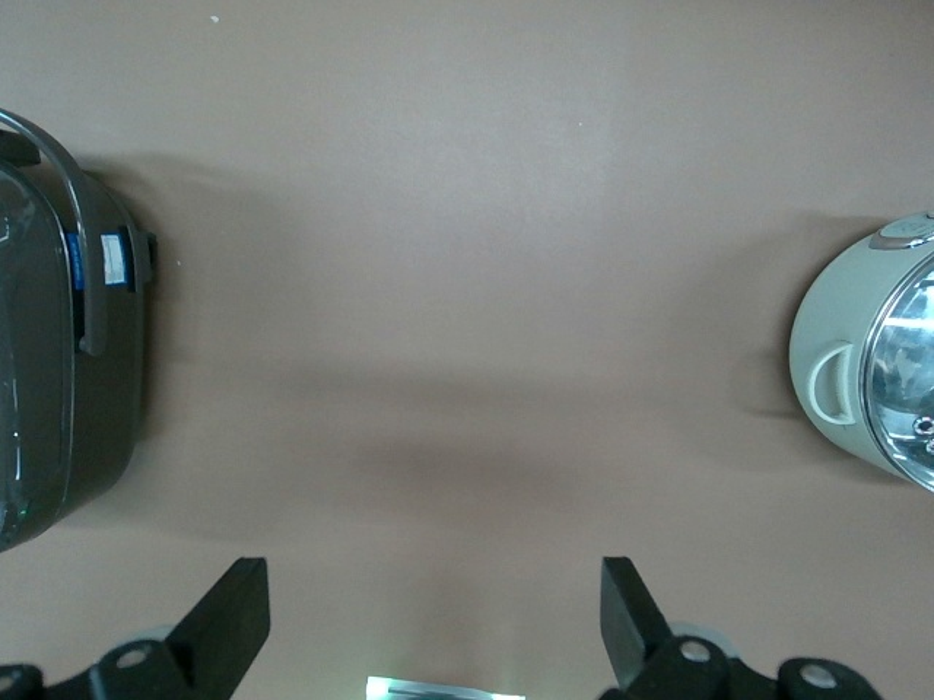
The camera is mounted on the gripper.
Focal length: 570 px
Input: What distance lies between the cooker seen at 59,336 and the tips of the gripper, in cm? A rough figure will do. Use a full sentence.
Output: The distance separating the cooker seen at 59,336 from the fingertips is 45 cm.
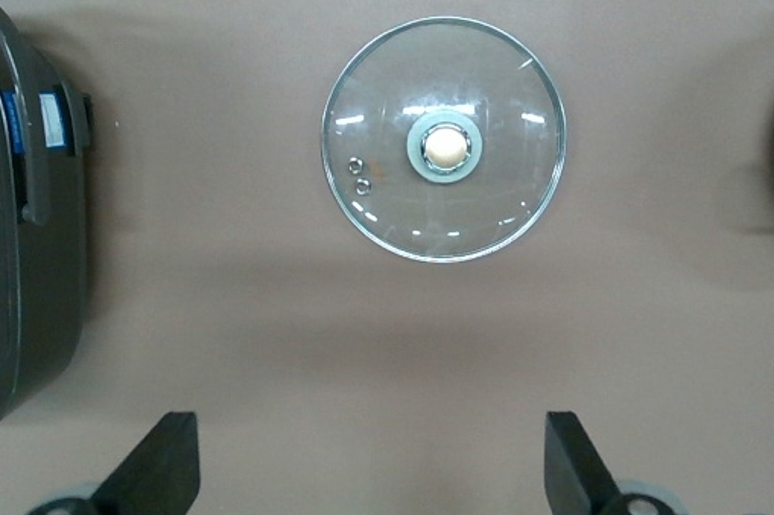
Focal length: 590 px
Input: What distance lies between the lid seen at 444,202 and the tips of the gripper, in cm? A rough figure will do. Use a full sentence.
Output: The distance separating the lid seen at 444,202 from the fingertips is 43 cm.
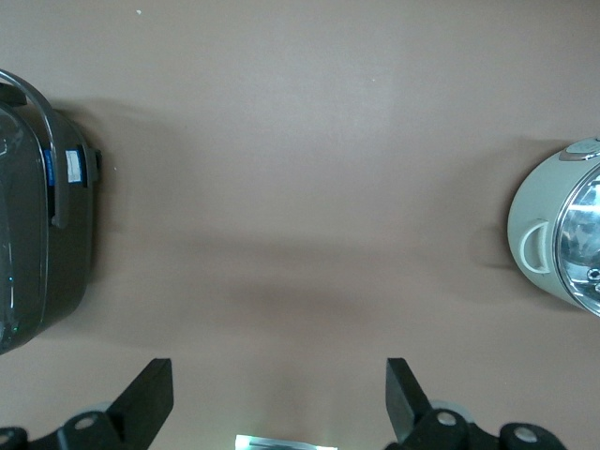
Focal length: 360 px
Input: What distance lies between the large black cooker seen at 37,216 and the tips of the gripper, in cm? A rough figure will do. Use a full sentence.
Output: The distance separating the large black cooker seen at 37,216 from the fingertips is 45 cm.
